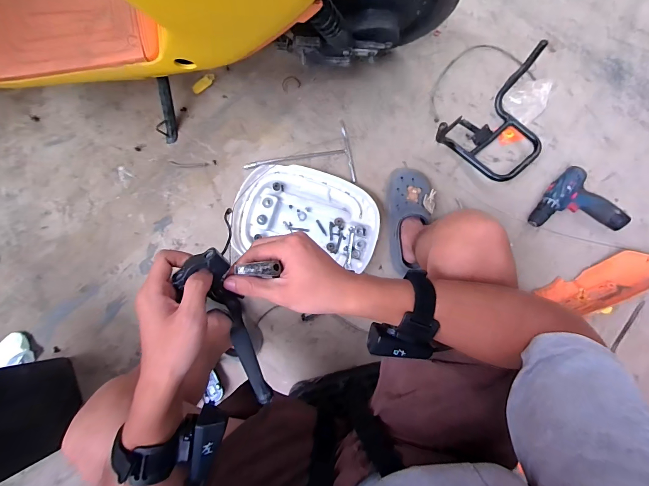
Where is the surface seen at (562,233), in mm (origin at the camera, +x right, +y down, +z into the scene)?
(604, -24, 828)

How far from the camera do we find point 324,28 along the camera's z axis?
59.0 centimetres

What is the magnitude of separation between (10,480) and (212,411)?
31.00 inches

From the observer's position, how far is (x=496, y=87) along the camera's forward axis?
886 millimetres

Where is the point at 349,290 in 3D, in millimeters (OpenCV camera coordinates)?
(24, 47, 317)

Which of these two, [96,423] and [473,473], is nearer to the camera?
[473,473]

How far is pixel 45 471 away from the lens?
0.718 meters

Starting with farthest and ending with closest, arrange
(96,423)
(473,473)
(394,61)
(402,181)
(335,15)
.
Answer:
(394,61), (402,181), (335,15), (96,423), (473,473)

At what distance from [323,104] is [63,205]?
27.64 inches

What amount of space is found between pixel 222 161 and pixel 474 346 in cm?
73.9

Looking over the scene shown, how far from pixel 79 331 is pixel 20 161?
443 millimetres

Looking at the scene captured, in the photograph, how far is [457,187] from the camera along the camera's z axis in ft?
2.776

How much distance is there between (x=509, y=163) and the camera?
0.851m

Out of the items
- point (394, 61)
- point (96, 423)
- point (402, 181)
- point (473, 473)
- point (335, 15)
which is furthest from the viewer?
point (394, 61)

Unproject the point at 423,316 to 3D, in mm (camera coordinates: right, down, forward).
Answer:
(98, 73, 323)

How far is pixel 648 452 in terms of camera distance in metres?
0.203

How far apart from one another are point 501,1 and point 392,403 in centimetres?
110.8

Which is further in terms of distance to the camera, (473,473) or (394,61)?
(394,61)

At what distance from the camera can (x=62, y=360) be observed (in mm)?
738

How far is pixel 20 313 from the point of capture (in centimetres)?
76.2

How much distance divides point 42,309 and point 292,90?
824mm

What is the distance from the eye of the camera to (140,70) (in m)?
0.676

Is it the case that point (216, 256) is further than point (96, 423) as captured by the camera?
No
